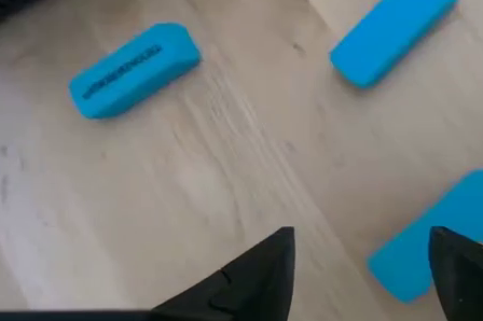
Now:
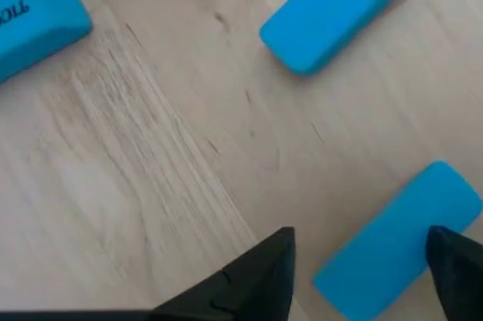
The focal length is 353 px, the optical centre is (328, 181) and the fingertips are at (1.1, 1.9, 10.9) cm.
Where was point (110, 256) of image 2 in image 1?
[212, 234]
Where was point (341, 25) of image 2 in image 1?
[393, 50]
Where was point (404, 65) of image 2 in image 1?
[446, 79]
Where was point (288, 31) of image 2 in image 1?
[352, 54]
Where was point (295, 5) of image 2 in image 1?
[357, 37]
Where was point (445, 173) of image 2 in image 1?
out of view
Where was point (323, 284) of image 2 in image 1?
[377, 269]
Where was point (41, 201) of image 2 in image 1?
[164, 192]
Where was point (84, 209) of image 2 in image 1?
[194, 198]
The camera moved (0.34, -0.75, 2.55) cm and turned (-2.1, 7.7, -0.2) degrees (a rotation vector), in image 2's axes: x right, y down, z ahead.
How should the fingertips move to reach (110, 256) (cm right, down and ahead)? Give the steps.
Match in image 1: (212, 234)
Lens distortion: small
Without the rotation = (212, 234) rotated by (2.1, -7.7, 0.2) degrees = (157, 223)
Disparity in x = 157 − 110 = 47 px
Pixels from centre = 157 − 328 = -171 px
Depth = (focal length × move right − pixels from centre × move ahead) / disparity = (353 × 0.34 − (-171) × 2.55) / 47 = (120.02 − (-436.05)) / 47 = 556.07 / 47 = 11.8 cm
Right of the camera = (x − centre x) × depth / focal length = (110 − 328) × 11.8 / 353 = -7.3 cm
Down from the camera = (y − centre y) × depth / focal length = (256 − 181) × 11.8 / 353 = 2.5 cm
From the fingertips = (right, down, depth) − fingertips = (-7.3, 2.5, 11.8) − (1.1, 1.9, 10.9) = (-8.4, 0.6, 0.9) cm
Between the fingers? no
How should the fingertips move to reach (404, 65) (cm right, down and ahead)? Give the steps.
Match in image 1: (446, 79)
Lens distortion: small
Without the rotation = (446, 79) rotated by (2.1, -7.7, 0.2) degrees = (397, 69)
Disparity in x = 397 − 404 = -7 px, too small to triangulate
Depth by eye ≈ 11.3 cm
Right of the camera = (x − centre x) × depth / focal length = (404 − 328) × 11.3 / 353 = 2.4 cm
Down from the camera = (y − centre y) × depth / focal length = (65 − 181) × 11.3 / 353 = -3.7 cm
From the fingertips = (right, down, depth) − fingertips = (2.4, -3.7, 11.3) − (1.1, 1.9, 10.9) = (1.3, -5.6, 0.4) cm
Between the fingers? no
